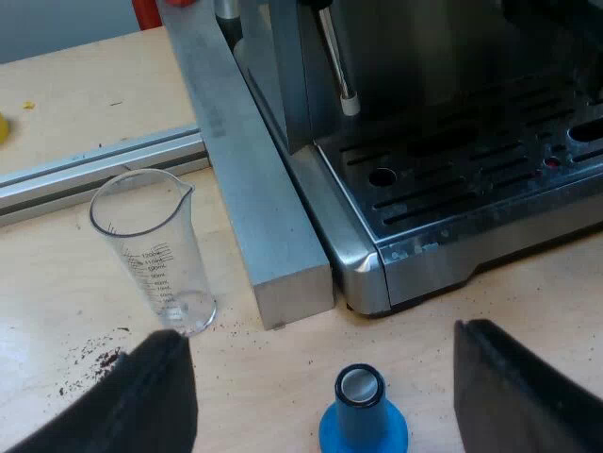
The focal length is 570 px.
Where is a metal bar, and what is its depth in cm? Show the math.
Location: (250, 179)
Endpoints: (212, 165), (274, 145)
Size in the image = √((274 − 212)² + (165 − 145)²) = 65 px
True size ≈ 5.0 cm
Depth = focal length × true size ÷ size in the image = 570 × 5.0 ÷ 65 = 43.8 cm
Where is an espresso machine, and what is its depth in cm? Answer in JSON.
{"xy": [452, 142], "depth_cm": 41.8}
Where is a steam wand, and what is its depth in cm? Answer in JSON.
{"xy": [337, 58], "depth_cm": 38.4}
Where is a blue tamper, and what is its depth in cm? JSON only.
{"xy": [363, 420], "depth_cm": 28.3}
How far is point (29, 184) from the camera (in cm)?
47.5
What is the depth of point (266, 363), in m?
0.374
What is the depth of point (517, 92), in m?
0.448
